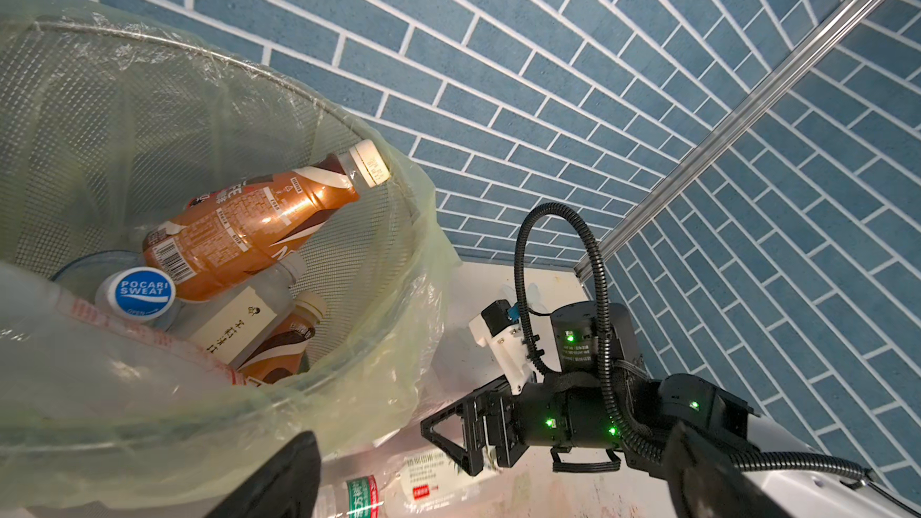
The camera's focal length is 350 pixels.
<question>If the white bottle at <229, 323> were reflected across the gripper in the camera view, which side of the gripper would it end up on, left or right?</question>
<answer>right</answer>
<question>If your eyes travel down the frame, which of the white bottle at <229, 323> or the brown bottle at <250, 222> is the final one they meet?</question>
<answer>the white bottle</answer>
